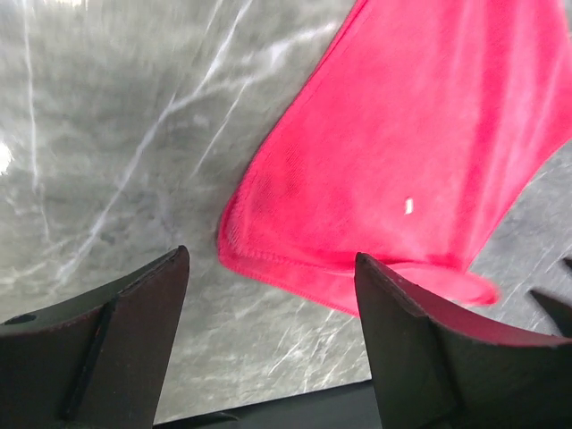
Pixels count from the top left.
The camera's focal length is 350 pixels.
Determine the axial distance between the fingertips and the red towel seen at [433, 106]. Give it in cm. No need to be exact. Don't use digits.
fourteen centimetres
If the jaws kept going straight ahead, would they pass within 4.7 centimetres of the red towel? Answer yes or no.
no
